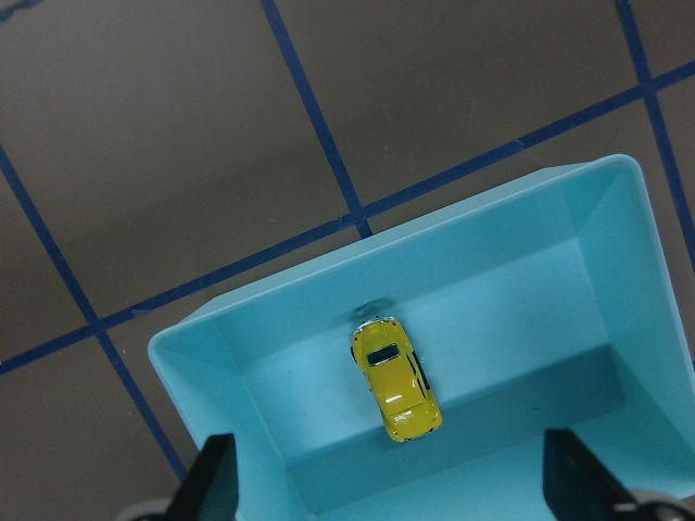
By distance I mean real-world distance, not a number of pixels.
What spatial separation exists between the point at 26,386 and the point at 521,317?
42.9cm

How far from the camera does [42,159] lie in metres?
0.395

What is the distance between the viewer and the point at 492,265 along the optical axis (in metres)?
0.406

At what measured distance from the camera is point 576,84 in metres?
0.379

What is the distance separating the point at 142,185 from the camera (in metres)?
0.399

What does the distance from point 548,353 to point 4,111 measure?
1.567 ft

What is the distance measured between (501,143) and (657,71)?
0.127 meters

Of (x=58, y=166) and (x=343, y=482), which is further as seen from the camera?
(x=343, y=482)

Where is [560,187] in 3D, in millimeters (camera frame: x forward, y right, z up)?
(392, 162, 55)

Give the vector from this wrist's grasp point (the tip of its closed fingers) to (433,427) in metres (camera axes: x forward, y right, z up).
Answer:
(0.250, 0.054, -0.079)

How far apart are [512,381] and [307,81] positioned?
11.66 inches

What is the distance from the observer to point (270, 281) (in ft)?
1.204

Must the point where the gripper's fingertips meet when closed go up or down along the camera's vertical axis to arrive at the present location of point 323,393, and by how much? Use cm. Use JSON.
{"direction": "down", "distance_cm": 5.7}

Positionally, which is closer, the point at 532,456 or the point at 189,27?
the point at 189,27

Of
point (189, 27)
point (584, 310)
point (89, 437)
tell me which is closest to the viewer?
point (189, 27)

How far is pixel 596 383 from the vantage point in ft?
1.394

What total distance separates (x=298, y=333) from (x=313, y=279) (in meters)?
0.112

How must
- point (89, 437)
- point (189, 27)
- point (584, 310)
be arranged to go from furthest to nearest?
point (89, 437)
point (584, 310)
point (189, 27)

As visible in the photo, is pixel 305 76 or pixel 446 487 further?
pixel 446 487

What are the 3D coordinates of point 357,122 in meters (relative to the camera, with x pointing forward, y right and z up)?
(0.387, 0.003, 0.104)

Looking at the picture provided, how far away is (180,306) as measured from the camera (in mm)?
418

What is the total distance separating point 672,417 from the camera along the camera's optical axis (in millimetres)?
363

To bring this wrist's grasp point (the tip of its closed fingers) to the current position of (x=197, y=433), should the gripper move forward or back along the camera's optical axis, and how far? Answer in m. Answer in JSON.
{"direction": "forward", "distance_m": 0.174}

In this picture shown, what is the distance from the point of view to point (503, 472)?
0.419 m

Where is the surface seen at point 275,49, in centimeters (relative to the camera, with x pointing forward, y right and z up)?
(37.6, -5.9, 15.6)

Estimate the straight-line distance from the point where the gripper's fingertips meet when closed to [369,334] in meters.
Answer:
0.236

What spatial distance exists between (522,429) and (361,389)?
0.474ft
